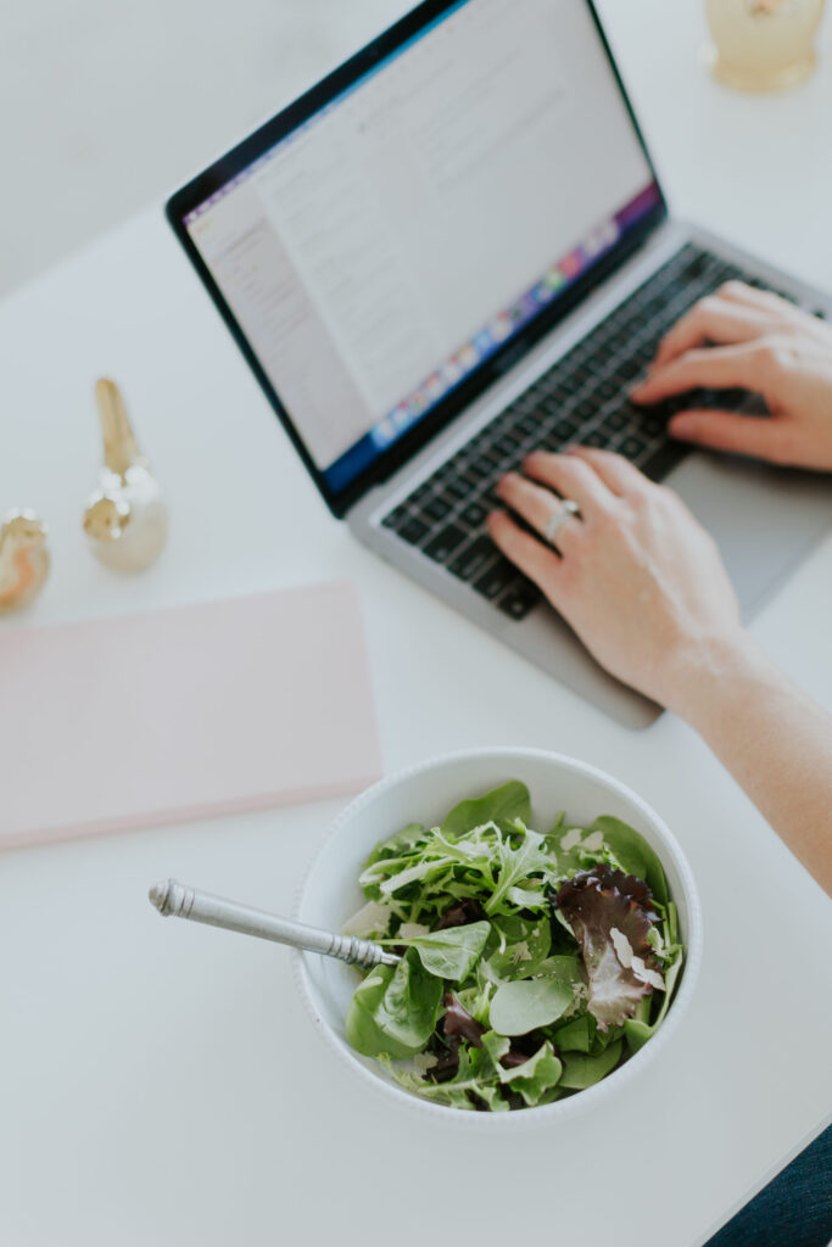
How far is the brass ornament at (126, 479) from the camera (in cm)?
85.0
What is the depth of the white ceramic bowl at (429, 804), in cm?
65.9
